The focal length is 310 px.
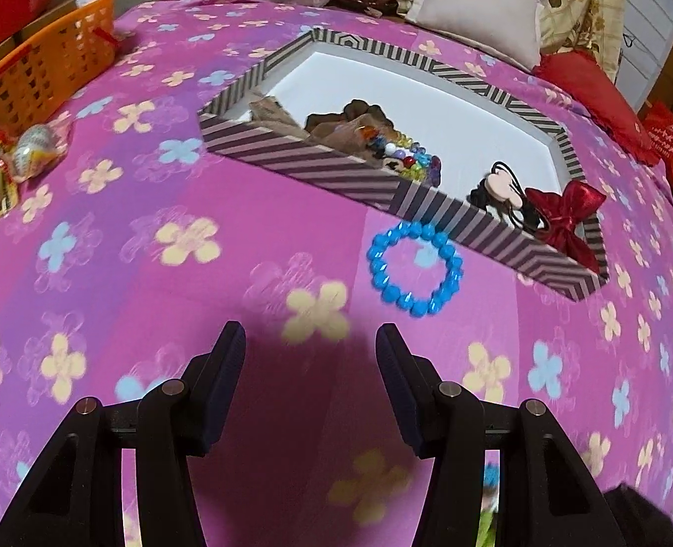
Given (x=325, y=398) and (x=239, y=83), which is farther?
(x=239, y=83)

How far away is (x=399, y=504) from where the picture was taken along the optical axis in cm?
12.0

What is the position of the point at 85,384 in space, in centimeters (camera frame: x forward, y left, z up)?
(11.9, 13.6, -6.5)

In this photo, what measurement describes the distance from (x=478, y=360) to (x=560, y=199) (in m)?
0.177

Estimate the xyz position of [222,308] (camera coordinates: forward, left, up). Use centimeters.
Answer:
(15.6, 6.1, -2.0)

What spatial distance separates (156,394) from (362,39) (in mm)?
380

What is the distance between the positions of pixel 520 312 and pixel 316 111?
23.1 cm

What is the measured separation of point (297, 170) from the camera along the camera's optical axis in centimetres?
19.5

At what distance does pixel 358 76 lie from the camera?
288mm

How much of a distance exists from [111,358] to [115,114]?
23.9 cm

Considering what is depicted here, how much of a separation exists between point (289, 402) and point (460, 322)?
0.108 meters

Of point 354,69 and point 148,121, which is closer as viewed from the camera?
point 148,121

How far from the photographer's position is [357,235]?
7.50 inches

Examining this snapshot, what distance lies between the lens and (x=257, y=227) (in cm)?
18.3

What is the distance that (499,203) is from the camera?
214 millimetres

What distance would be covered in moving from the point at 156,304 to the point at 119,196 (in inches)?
3.85

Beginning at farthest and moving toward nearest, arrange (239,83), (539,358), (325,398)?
1. (239,83)
2. (539,358)
3. (325,398)

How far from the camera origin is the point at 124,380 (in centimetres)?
12.6

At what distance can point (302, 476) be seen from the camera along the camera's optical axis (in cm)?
12.3

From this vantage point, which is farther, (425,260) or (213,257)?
(425,260)

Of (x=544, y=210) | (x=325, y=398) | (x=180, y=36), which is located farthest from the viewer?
(x=180, y=36)

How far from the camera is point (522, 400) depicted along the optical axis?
0.504ft

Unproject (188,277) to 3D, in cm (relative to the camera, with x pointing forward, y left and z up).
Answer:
(16.0, 8.4, -0.3)
